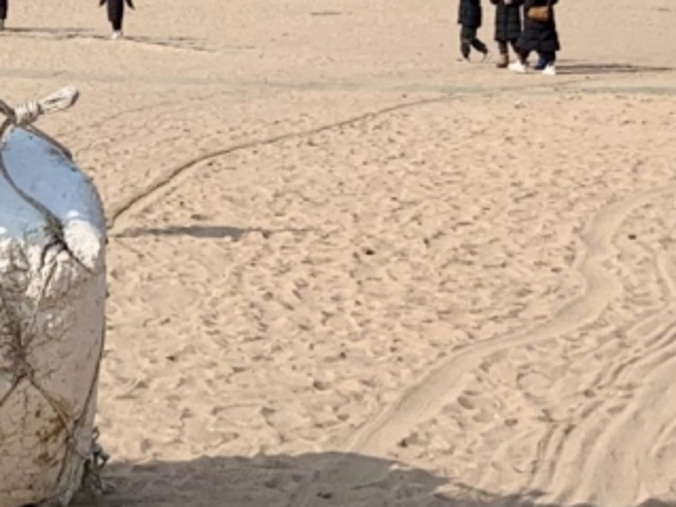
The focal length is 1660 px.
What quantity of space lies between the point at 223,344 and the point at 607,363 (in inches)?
68.3

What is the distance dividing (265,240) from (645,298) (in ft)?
7.60

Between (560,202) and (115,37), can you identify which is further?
(115,37)

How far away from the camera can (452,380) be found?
725 centimetres

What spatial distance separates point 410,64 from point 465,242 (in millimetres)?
12811

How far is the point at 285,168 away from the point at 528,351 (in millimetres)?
5054

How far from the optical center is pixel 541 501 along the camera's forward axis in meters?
5.81

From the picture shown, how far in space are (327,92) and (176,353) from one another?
36.5ft

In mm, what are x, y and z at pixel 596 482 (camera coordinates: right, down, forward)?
(915, 810, 6046)

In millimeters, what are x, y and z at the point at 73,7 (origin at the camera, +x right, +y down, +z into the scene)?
(-5302, -4919, 32804)

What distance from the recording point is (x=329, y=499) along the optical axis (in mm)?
5700

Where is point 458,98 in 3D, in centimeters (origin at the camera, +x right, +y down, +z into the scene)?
(126, -161, 1734)

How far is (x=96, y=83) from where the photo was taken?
724 inches

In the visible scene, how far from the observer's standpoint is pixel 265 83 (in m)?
19.3

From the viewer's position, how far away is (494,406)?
6913mm

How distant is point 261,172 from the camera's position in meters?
12.3

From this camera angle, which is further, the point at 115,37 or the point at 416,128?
the point at 115,37

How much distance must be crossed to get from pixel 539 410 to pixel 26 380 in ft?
8.85

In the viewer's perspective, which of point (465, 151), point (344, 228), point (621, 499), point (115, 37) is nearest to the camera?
point (621, 499)

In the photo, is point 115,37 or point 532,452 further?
point 115,37

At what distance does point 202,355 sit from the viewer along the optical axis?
742 centimetres

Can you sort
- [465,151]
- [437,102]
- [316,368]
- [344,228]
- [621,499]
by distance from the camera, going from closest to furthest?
[621,499] → [316,368] → [344,228] → [465,151] → [437,102]

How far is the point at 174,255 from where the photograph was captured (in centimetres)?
950
